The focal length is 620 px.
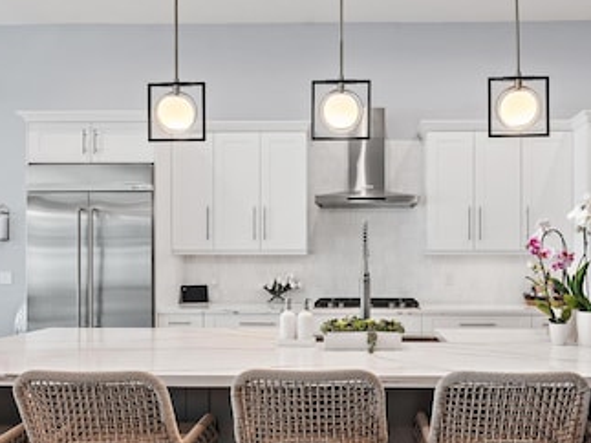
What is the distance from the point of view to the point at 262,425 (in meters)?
1.72

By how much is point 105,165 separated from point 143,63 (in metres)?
1.19

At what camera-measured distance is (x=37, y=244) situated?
467 centimetres

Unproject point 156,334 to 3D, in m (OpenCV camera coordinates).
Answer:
(-0.65, 0.54, 2.98)

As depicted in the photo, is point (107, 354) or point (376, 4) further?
point (376, 4)

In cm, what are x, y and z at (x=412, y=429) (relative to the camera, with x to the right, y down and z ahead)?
(43, 76, 218)

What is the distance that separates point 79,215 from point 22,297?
4.32 ft

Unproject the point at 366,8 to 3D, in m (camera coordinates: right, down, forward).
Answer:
(0.57, -1.66, 4.94)

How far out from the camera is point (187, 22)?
5.36 meters

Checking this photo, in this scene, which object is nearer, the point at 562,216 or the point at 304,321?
the point at 304,321

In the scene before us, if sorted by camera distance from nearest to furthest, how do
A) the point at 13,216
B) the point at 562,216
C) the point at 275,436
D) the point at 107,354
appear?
the point at 275,436 < the point at 107,354 < the point at 562,216 < the point at 13,216

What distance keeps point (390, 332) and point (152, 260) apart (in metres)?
2.61

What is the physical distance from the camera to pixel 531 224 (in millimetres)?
4638

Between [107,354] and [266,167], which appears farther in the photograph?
[266,167]

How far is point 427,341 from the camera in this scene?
2661mm

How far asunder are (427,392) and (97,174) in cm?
327

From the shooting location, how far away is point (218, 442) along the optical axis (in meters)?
2.28

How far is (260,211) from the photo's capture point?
4.85 meters

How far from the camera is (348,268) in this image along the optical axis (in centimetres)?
509

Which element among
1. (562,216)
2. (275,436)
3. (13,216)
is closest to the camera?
(275,436)

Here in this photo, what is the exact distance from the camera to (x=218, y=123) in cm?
488

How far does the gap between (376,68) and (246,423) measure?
3.99m

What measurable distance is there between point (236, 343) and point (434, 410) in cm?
111
